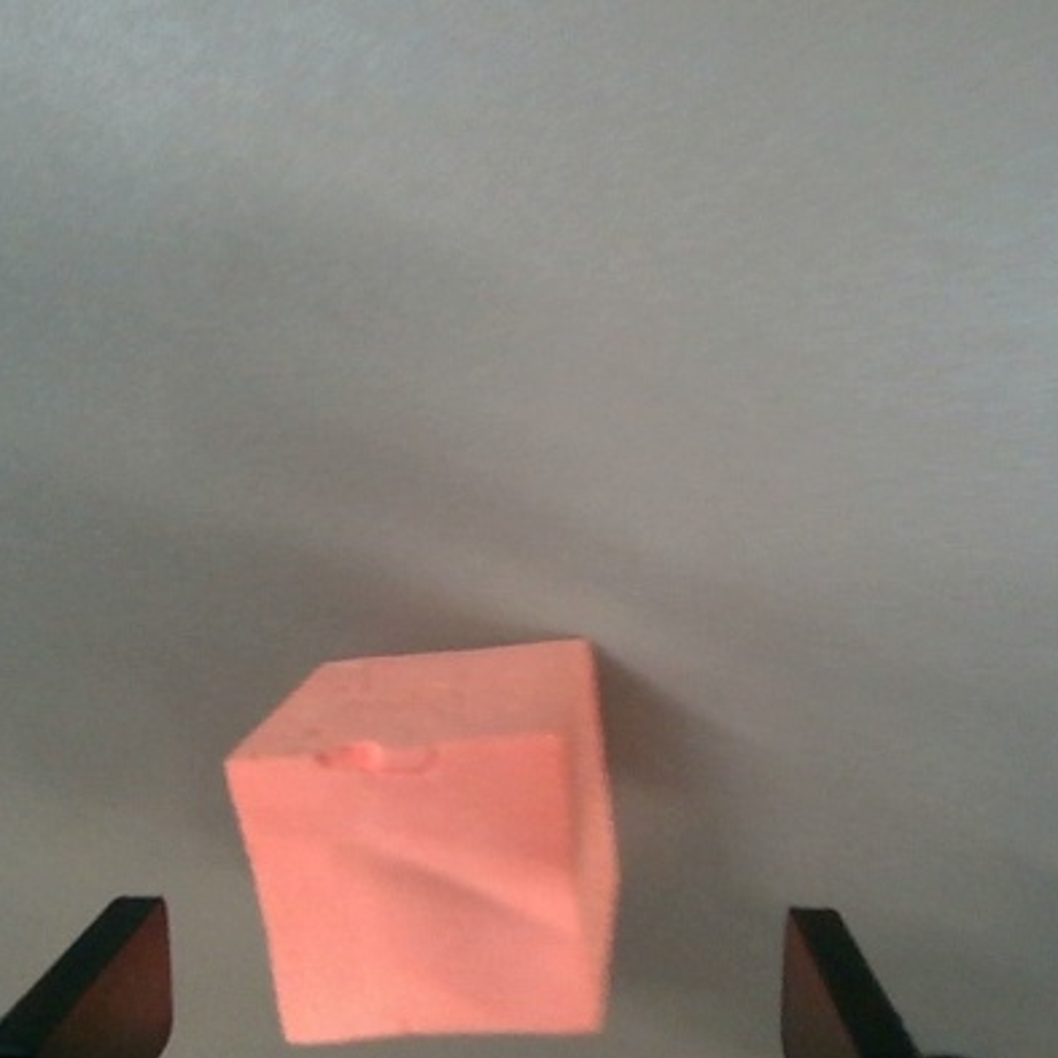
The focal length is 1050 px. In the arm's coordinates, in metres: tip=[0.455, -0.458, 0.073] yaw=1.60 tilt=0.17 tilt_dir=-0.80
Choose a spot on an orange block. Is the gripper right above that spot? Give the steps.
Orange block: at (424, 808)
Going straight down, the gripper lands at: (503, 890)
Gap right in the picture ≈ -0.014 m
Gap up in the picture ≈ 0.015 m
Picture right, in the arm's axes = (cos(yaw), sin(yaw)) = (cos(1.60), sin(1.60)) = (-0.029, 1.000)
Picture up, in the arm's axes = (-sin(yaw), cos(yaw)) = (-1.000, -0.029)
Move = gap right · picture right + gap up · picture up = -0.014 · (-0.029, 1.000) + 0.015 · (-1.000, -0.029) = (-0.015, -0.014) m
Target = tip + move = (0.455, -0.458) + (-0.015, -0.014) = (0.440, -0.472) m
Distance to move = √((-0.015)² + (-0.014)²) = 0.021 m
Lined up (within 0.02 m)? 0.021 ≥ 0.02, so no
